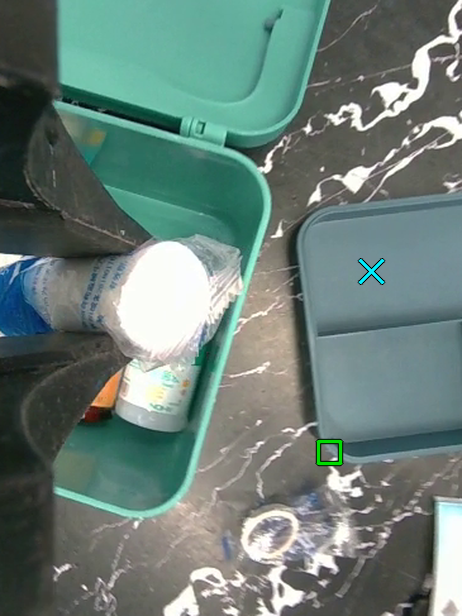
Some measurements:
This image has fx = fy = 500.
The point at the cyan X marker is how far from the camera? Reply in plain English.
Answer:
About 32.9 cm from the camera.
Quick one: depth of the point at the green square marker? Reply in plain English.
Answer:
Roughly 33.0 cm from the viewpoint.
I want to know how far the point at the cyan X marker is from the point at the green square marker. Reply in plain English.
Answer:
Somewhere around 12.2 cm.
